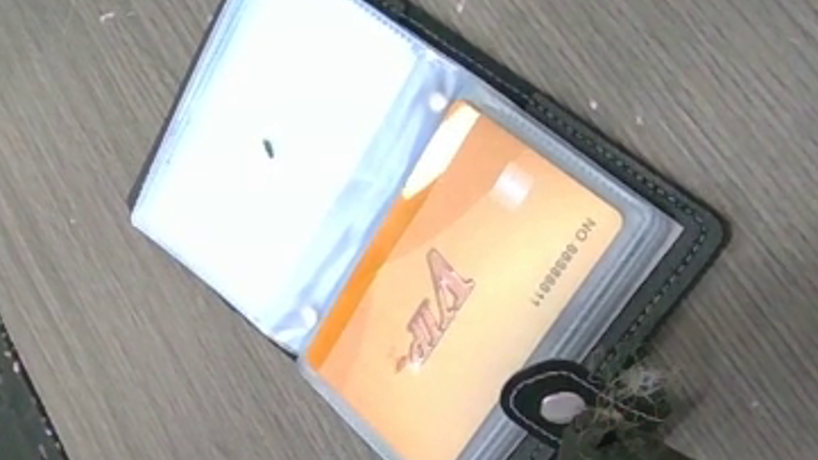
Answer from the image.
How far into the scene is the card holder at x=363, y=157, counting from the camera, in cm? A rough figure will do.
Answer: ~26 cm.
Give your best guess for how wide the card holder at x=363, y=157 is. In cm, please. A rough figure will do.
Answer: ~10 cm.
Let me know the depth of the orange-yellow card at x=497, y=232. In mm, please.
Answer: ~239 mm.
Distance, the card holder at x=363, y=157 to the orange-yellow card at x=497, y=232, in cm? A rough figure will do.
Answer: ~4 cm.
